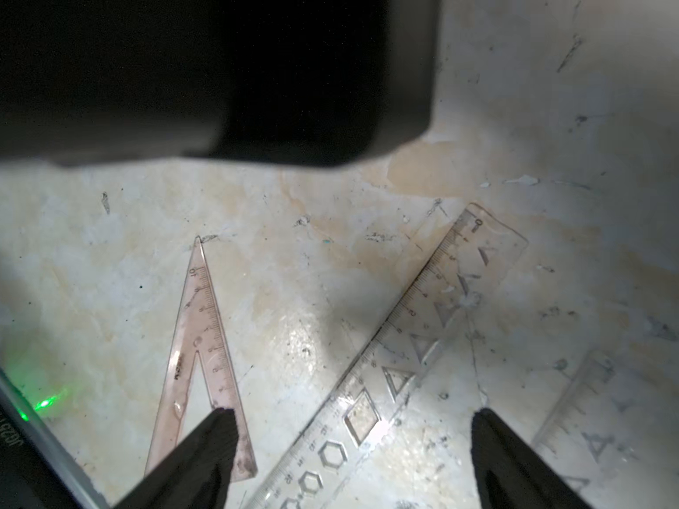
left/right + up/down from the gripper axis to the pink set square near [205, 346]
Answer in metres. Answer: 0.076 to the left / 0.021 down
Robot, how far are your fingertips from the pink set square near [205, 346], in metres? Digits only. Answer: 0.097
